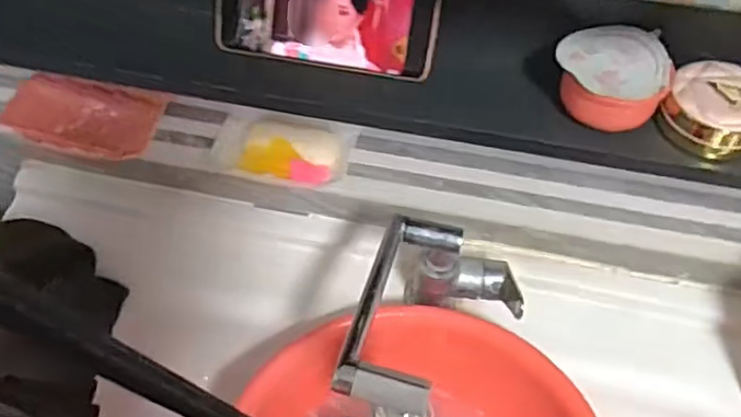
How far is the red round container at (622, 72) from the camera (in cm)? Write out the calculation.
Edge pixels: (560, 77), (673, 76)
Real size ≈ 8.0 cm
Apparent size = √((673 - 560)² + (77 - 76)²) = 113 px
Focal length ≈ 680 px
Distance from the camera = focal length · real size / apparent size = 680 · 8.0 / 113 = 48.1 cm
